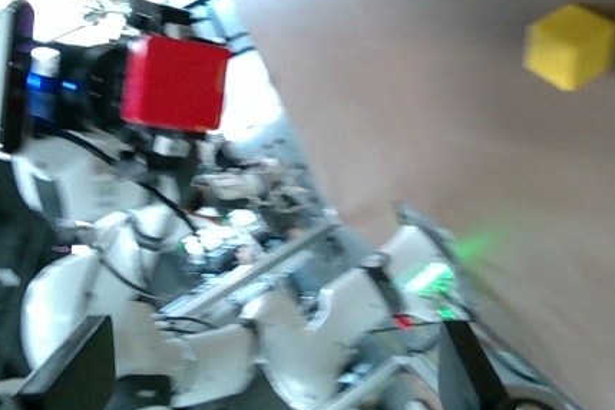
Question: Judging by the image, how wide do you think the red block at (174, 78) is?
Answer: roughly 4.9 cm

